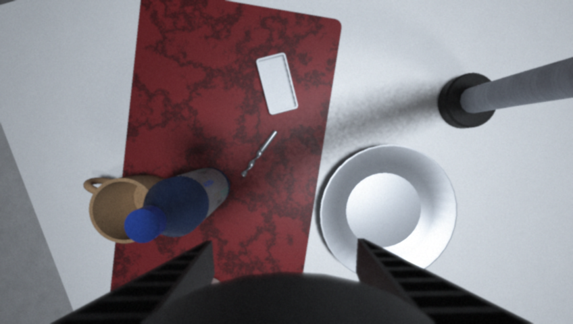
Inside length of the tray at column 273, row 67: 8.7 centimetres
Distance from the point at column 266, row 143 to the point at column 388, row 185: 22.4 centimetres
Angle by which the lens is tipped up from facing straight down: 4 degrees
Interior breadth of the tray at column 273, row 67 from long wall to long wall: 4.3 centimetres
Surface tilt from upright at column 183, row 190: 27 degrees
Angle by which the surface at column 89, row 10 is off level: 0 degrees
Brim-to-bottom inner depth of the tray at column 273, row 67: 0.8 centimetres
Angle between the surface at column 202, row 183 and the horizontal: 90 degrees
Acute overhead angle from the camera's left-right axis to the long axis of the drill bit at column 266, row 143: 53 degrees
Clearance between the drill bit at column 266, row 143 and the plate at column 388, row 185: 11.5 centimetres
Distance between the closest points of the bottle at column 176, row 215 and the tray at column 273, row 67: 12.7 centimetres
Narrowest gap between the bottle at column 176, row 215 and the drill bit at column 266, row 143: 2.4 centimetres
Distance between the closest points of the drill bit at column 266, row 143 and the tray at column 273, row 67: 2.5 centimetres
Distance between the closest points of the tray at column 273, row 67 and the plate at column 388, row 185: 11.9 centimetres
